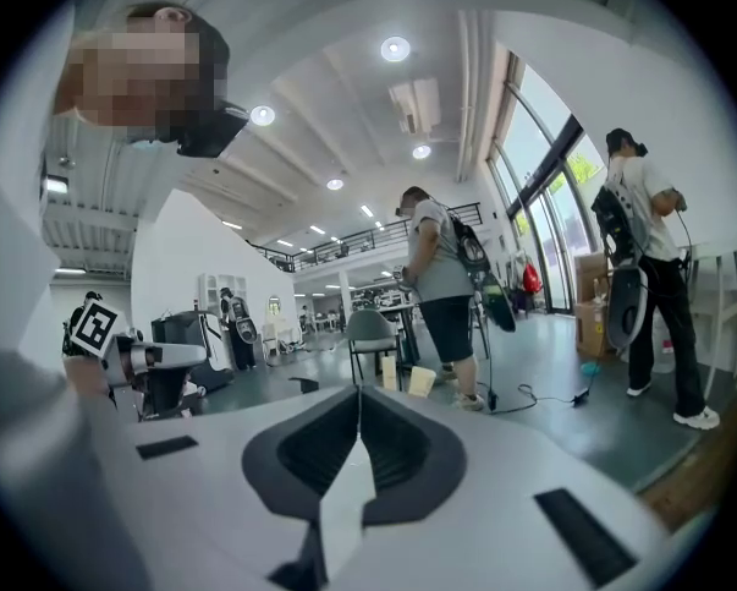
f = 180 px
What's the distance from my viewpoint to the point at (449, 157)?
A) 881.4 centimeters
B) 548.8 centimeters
B
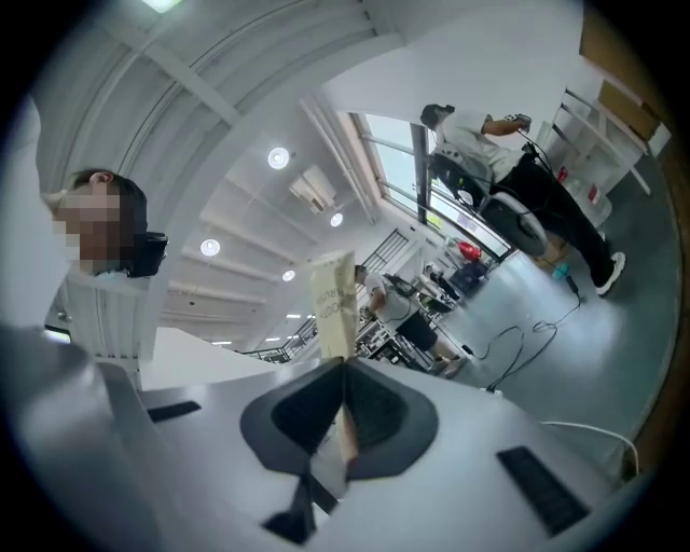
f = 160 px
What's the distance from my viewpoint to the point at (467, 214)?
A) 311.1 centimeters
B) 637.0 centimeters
A
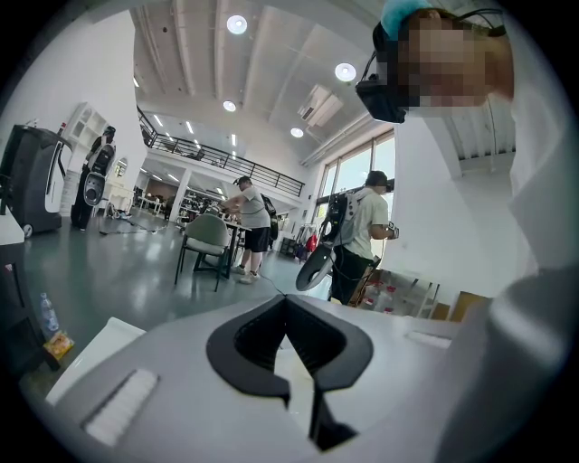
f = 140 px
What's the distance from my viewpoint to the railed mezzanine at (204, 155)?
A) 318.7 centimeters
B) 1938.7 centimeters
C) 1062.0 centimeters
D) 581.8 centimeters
D
